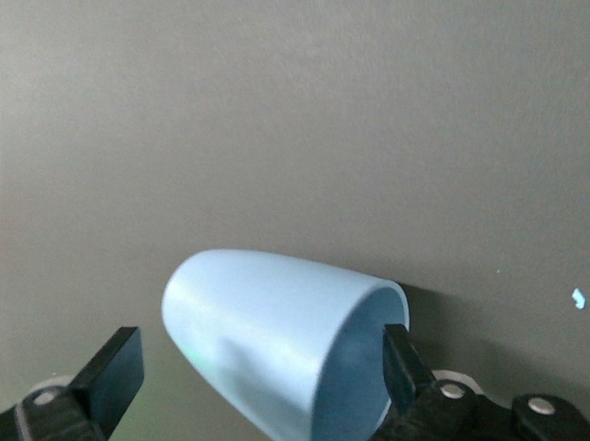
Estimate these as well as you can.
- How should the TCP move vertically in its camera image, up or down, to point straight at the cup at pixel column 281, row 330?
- Up.
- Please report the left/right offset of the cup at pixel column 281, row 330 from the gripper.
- Right 0.007 m.
